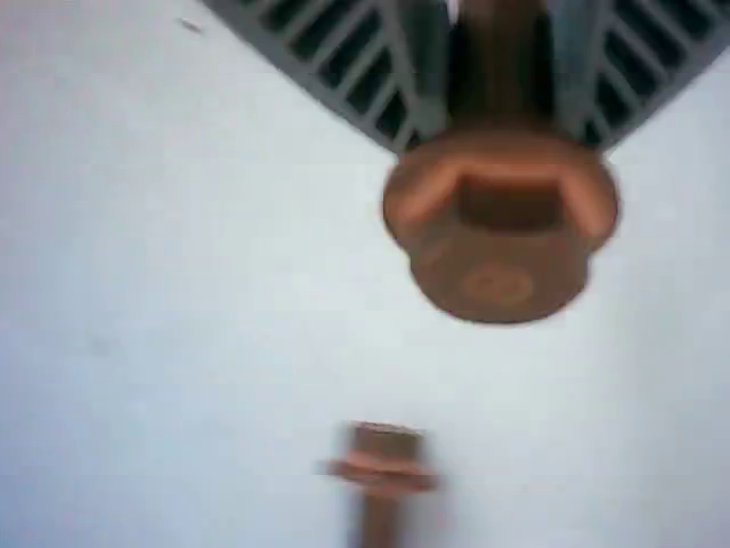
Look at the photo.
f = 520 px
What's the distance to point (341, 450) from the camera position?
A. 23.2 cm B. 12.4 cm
A. 23.2 cm
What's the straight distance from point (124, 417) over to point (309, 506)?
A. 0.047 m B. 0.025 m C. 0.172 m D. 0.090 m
D. 0.090 m
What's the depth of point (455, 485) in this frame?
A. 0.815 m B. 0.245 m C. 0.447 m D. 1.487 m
B. 0.245 m
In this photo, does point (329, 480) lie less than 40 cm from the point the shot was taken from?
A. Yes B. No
A. Yes
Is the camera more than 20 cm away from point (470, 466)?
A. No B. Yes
B. Yes
